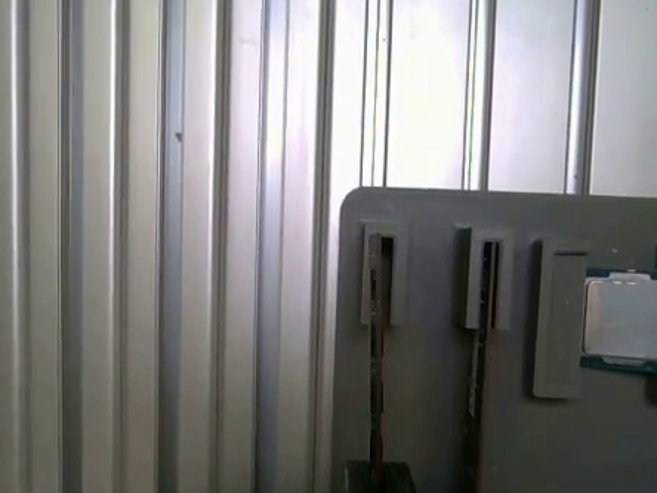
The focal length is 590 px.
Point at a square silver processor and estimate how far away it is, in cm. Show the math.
Position in the image: (631, 326)
Edge pixels: (629, 361), (634, 273)
Span in pixels = sqrt((634 - 629)^2 + (361 - 273)^2) = 88 px
Real span: about 3.2 cm
Distance = focal length * real span / span in pixels = 590 * 3.2 / 88 = 21.5 cm
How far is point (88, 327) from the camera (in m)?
0.233
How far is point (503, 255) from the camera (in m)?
0.198
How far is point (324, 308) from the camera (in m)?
0.229
